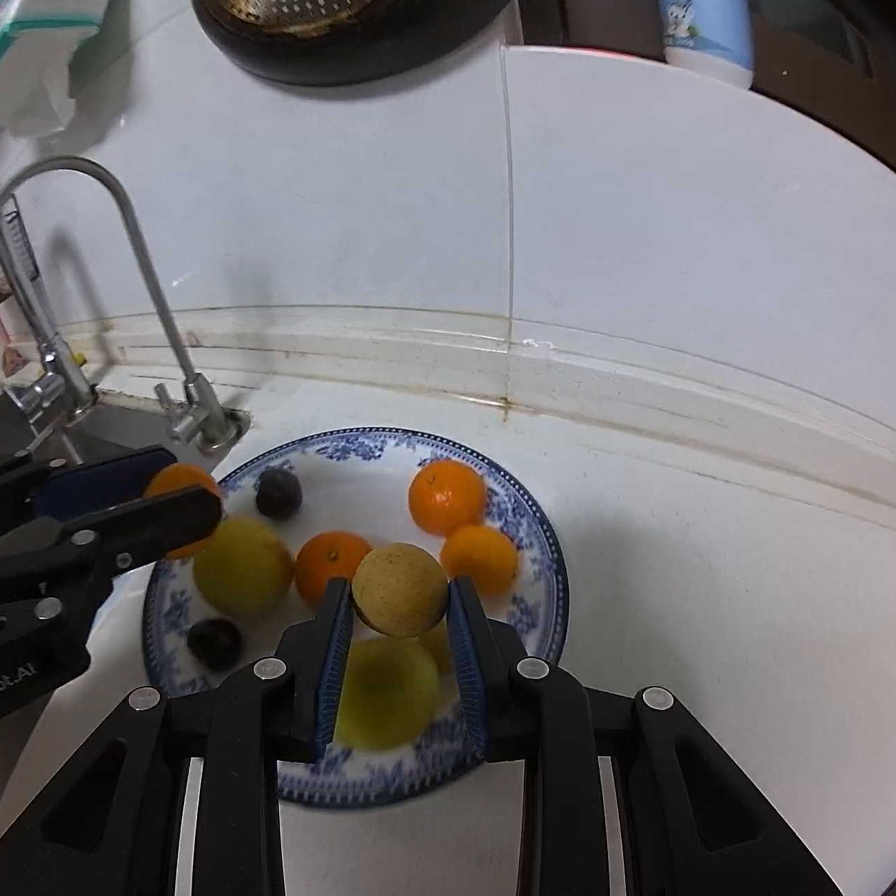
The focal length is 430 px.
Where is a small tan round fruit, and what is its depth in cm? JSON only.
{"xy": [398, 586], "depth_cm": 11.0}
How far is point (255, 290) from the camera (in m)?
0.325
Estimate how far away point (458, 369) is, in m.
0.294
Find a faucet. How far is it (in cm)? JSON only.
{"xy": [199, 418], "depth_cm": 30.0}
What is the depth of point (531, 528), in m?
0.207
